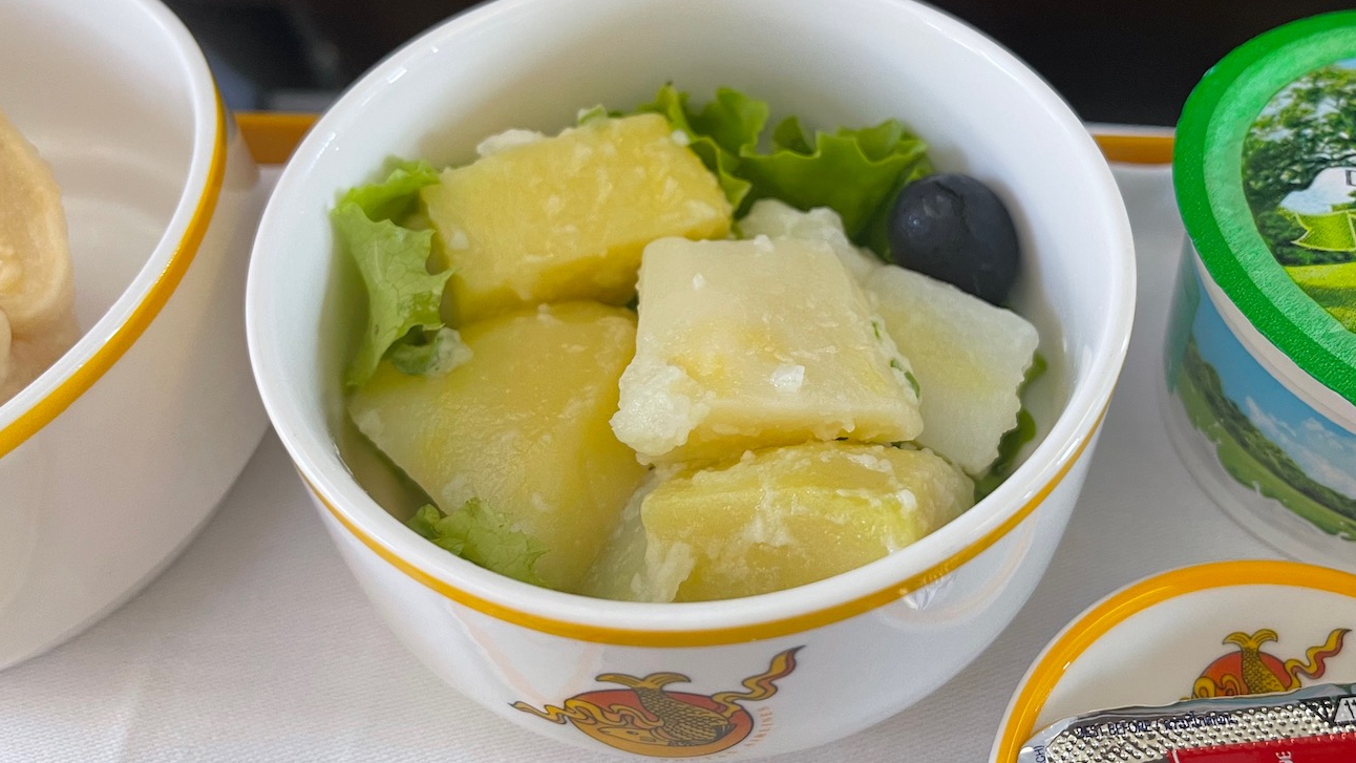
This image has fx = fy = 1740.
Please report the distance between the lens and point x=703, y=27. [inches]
9.2

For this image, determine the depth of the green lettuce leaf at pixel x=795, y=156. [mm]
230

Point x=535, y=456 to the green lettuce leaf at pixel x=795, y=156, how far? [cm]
5.7

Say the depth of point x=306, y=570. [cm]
22.4

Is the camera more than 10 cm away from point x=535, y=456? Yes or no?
yes

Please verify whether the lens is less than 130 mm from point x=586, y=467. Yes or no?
no

